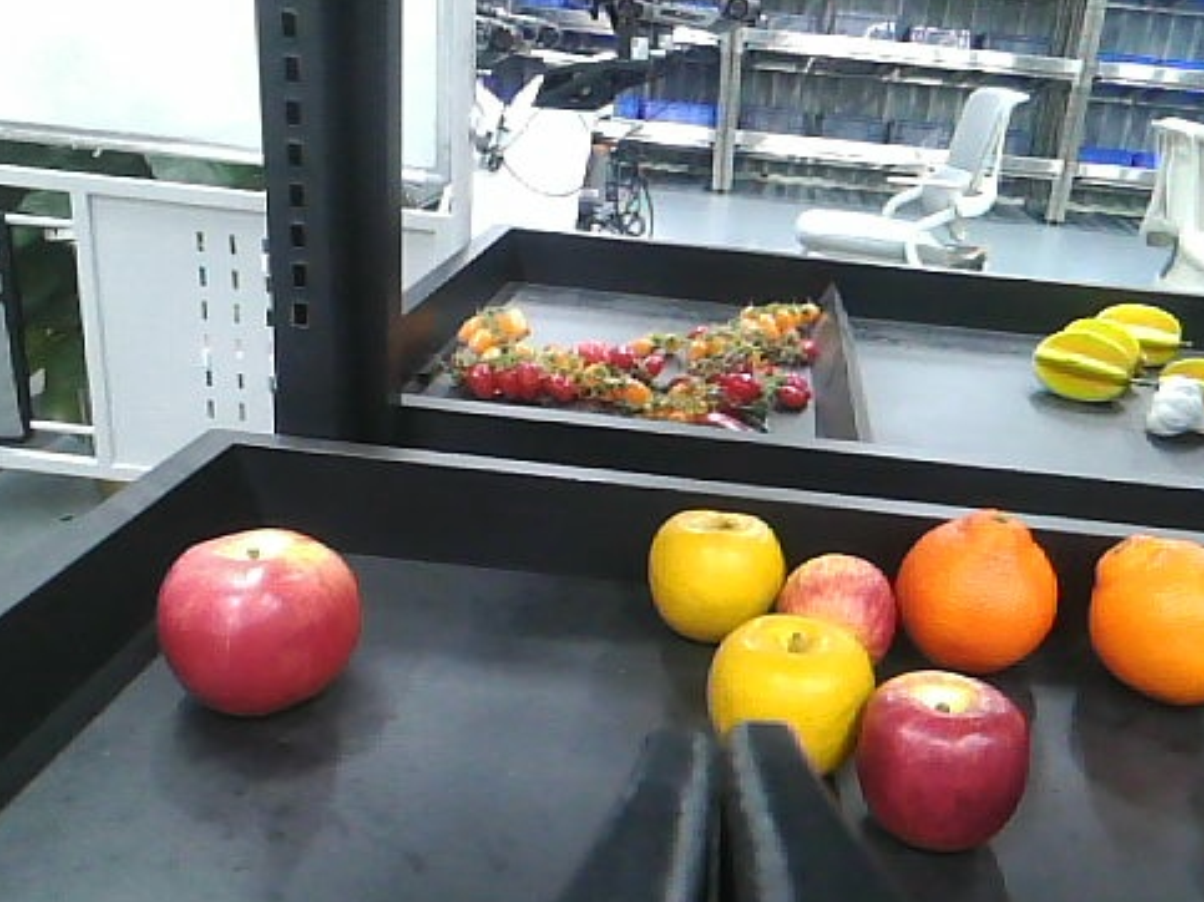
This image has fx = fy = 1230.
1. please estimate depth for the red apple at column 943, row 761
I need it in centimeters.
55.3 cm
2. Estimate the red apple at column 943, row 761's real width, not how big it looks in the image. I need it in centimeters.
7.7 cm
